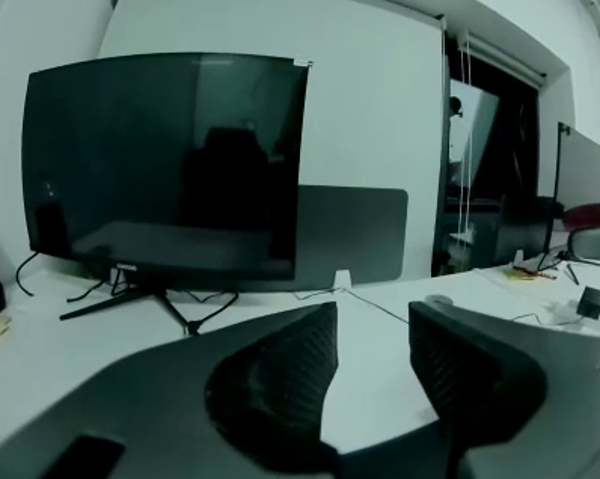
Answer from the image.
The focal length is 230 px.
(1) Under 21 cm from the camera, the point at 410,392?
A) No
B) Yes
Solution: A)
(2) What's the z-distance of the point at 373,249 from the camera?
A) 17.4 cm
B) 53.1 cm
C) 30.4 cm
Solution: B)
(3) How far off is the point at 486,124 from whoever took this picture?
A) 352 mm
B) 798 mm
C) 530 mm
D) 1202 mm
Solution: B)
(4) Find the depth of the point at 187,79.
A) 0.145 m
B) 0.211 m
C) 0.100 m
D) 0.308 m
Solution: D)
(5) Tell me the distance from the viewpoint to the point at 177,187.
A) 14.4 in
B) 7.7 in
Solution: A)
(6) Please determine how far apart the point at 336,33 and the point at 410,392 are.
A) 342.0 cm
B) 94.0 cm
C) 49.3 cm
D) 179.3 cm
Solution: B)
